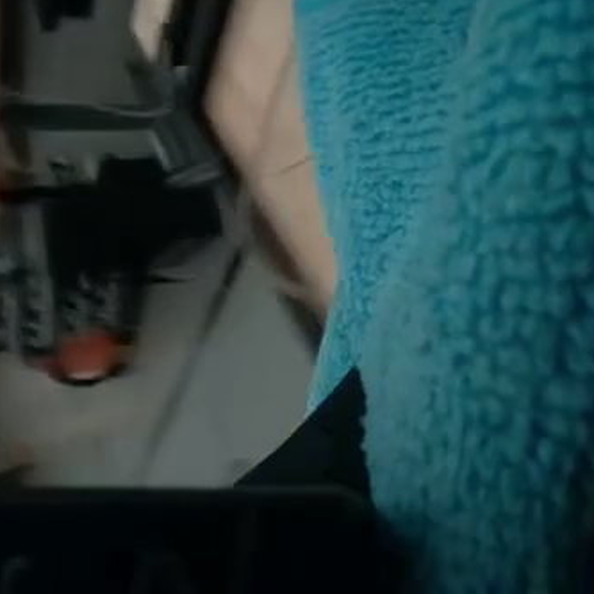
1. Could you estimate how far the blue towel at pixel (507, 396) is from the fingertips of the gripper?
About 5.5 centimeters
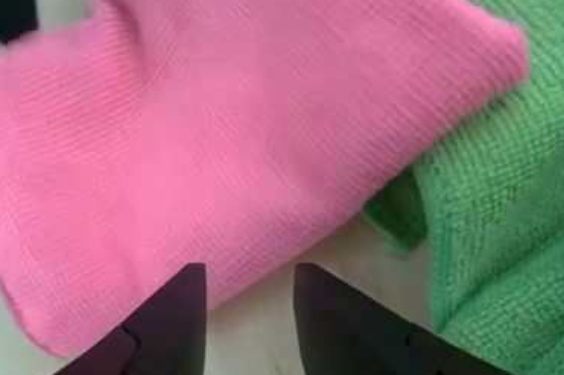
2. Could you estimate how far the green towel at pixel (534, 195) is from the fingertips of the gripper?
About 6.3 centimeters
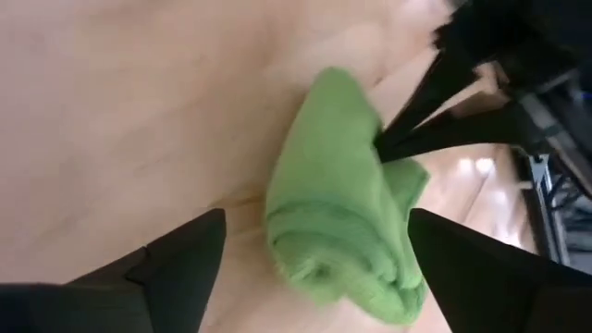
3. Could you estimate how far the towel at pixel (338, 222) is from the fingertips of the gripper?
About 2.8 centimeters
